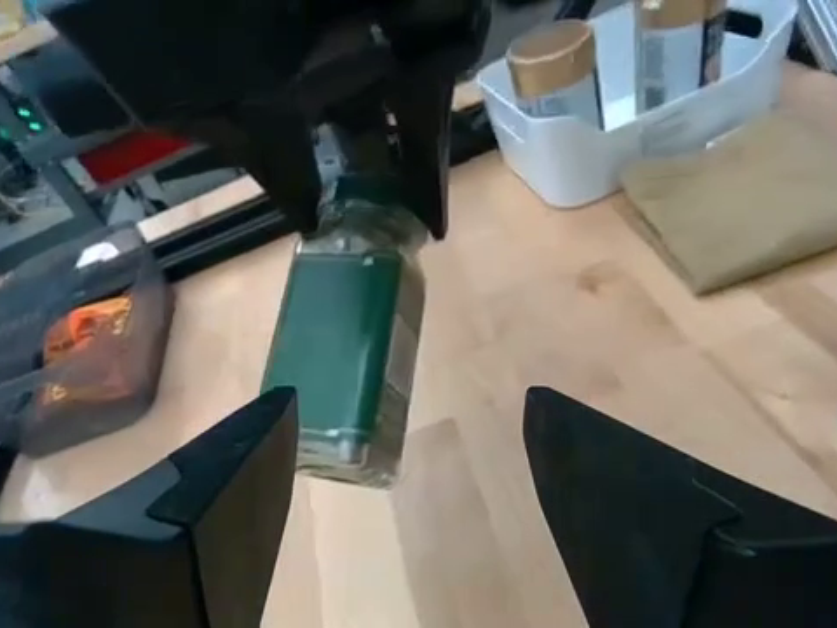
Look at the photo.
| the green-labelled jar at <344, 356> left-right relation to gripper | left |
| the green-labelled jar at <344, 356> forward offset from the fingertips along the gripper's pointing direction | 0.071 m |
